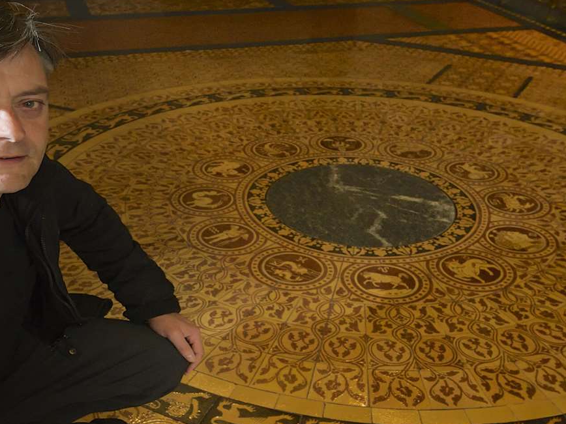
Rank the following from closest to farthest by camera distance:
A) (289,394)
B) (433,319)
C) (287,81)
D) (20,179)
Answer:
1. (20,179)
2. (289,394)
3. (433,319)
4. (287,81)

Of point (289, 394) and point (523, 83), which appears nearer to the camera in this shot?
point (289, 394)

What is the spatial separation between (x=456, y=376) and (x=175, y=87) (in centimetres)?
274

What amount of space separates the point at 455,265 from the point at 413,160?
0.94 m

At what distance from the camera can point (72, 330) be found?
4.81 ft

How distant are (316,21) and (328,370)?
431 centimetres

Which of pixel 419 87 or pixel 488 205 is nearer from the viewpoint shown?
pixel 488 205

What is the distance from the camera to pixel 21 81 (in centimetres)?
102

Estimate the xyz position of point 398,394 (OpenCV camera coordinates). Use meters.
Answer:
(0.35, 0.56, 2.02)

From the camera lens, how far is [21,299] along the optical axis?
1.33 metres

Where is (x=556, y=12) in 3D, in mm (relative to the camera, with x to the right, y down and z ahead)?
(2424, -1773, 6358)

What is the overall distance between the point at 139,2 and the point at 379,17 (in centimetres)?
219

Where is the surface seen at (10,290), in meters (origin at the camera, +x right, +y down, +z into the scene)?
(-0.55, 0.16, 1.28)

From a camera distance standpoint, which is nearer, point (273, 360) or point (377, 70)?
point (273, 360)

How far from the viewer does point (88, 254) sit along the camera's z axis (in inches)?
61.9

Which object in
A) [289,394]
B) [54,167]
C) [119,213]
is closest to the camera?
[54,167]

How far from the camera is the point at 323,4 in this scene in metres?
6.41

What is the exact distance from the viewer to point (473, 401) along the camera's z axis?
201 centimetres

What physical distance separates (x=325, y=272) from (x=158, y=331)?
3.56 ft

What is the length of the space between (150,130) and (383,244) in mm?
1516

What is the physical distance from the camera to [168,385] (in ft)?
5.23

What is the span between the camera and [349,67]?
4.75 metres

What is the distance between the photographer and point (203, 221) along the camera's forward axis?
283cm
